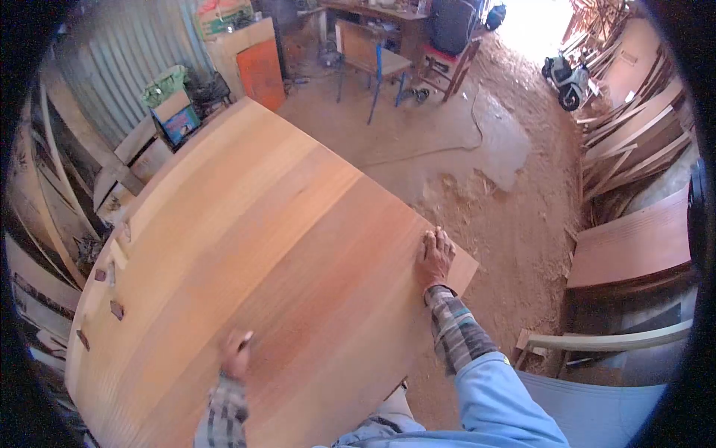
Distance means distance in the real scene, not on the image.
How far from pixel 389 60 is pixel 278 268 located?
6.785 feet

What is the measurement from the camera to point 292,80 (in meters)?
1.734

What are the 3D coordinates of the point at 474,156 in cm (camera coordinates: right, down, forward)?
(101.8, -52.3, 171.7)

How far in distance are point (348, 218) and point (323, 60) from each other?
2045 mm

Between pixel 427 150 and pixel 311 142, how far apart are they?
1309 millimetres

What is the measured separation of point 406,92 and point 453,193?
44.67 inches

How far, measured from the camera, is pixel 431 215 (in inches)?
60.06

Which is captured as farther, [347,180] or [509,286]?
[509,286]

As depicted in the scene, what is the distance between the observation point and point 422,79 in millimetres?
1999

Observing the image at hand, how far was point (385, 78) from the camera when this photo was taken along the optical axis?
1817 mm

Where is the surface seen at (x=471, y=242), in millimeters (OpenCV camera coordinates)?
(805, 172, 1447)

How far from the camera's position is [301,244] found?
584mm

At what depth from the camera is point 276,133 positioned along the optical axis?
71.0 centimetres

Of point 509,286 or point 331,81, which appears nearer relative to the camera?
point 509,286

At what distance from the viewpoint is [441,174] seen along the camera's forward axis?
1645 millimetres

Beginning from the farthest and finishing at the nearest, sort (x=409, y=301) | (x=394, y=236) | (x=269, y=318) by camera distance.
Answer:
(x=394, y=236) > (x=409, y=301) > (x=269, y=318)

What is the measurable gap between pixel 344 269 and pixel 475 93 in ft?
8.867

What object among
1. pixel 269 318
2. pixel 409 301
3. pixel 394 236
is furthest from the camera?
pixel 394 236

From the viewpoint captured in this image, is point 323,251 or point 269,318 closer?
point 269,318

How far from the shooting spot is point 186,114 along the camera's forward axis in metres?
1.190

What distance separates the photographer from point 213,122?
731 millimetres

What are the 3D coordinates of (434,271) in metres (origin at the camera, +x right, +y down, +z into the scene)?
(0.196, 0.133, 0.536)

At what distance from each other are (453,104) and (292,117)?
1.615 meters
